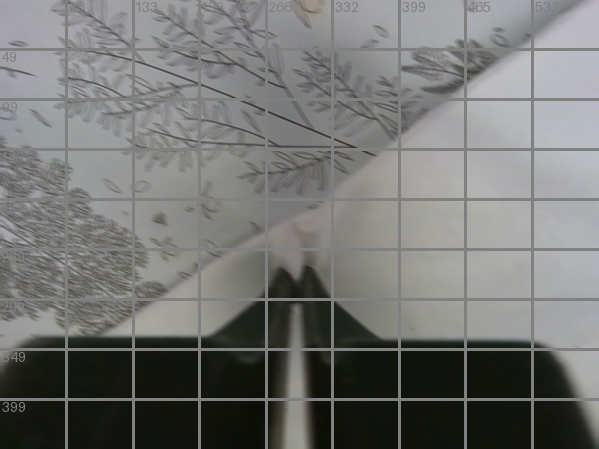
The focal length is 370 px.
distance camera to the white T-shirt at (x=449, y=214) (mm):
142
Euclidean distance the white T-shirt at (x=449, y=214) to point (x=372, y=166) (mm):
36
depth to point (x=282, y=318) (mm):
93
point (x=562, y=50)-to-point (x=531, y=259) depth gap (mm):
24
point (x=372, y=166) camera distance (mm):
141
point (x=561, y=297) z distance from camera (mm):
148
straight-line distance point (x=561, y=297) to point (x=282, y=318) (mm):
124
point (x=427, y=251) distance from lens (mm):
148
